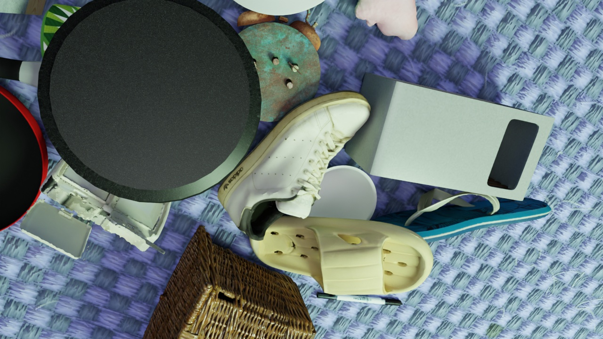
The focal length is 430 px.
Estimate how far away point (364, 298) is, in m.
0.71
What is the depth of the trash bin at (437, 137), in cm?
58.9
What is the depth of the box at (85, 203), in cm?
50.3
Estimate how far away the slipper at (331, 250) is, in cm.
57.3
